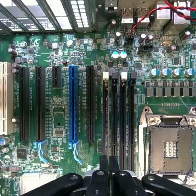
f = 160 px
For the log: distance between the point at (3, 20) and the open CPU socket at (171, 149), in cm? Digits only. 23.9
Along the viewing direction, how far away is the open CPU socket at (171, 149), in cm? Digits only. 19.3
Give the 3D distance separating the motherboard at (62, 61) and the point at (93, 72). Use cm. Digits only. 4.1
What's the camera depth reading for the point at (93, 72), in cm? Digits only. 19.2
Compute the norm of the vector from the point at (161, 174) to the point at (159, 96). Use cm. Digits only. 9.3
What is the depth value of the motherboard at (62, 61), in cm? Digits only. 19.8
